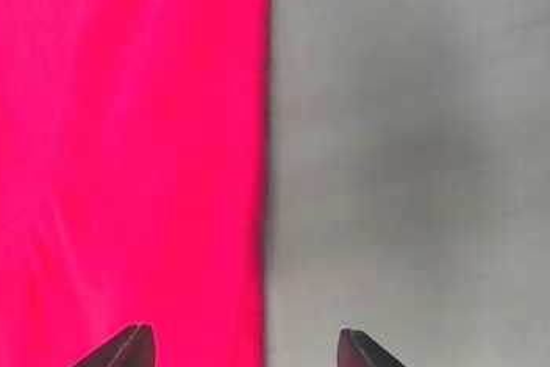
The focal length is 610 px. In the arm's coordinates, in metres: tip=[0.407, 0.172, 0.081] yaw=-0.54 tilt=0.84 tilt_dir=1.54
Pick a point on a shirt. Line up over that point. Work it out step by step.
Shirt: pixel (66, 147)
Going straight down, the gripper lands at: (337, 296)
Error right in the picture ≈ -0.106 m
Error up in the picture ≈ 0.049 m
Picture right, in the arm's axes = (cos(yaw), sin(yaw)) = (cos(-0.54), sin(-0.54)) = (0.858, -0.514)
Picture up, in the arm's axes = (-sin(yaw), cos(yaw)) = (0.514, 0.858)
Move = error right * picture right + error up * picture up = -0.106 * (0.858, -0.514) + 0.049 * (0.514, 0.858) = (-0.066, 0.097) m
Target = tip + move = (0.407, 0.172) + (-0.066, 0.097) = (0.341, 0.269) m
Distance to move = sqrt((-0.066)^2 + 0.097^2) = 0.117 m
Already lined up (within 0.02 m)? 0.117 >= 0.02, so no
